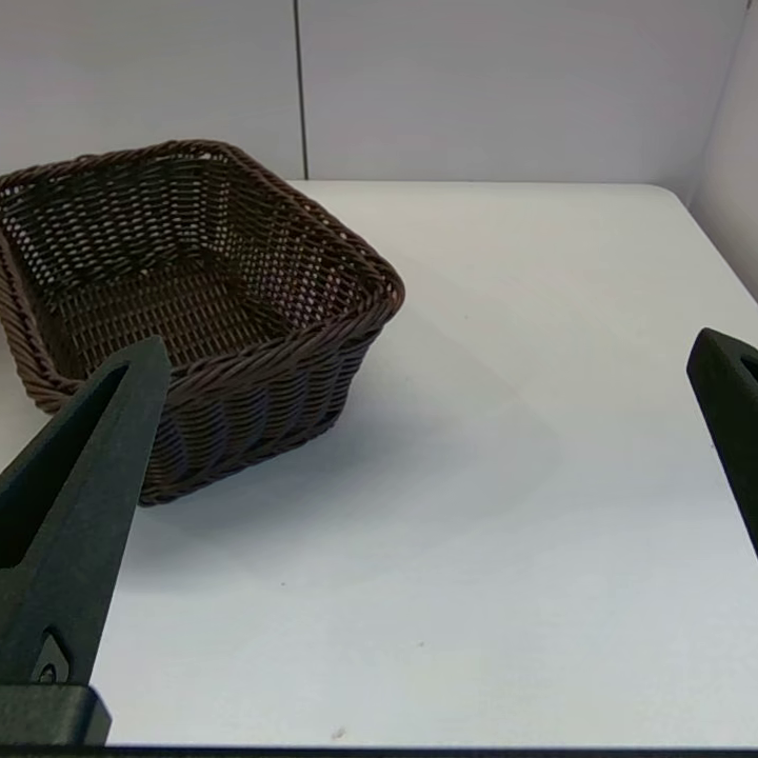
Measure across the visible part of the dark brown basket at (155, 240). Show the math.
Real size ≈ 20.0 cm
Edge pixels: (15, 361), (362, 240)
Apparent size = √((362 − 15)² + (361 − 240)²) = 367 px
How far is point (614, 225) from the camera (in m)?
0.638
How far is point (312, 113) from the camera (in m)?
0.675
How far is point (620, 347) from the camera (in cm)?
49.4
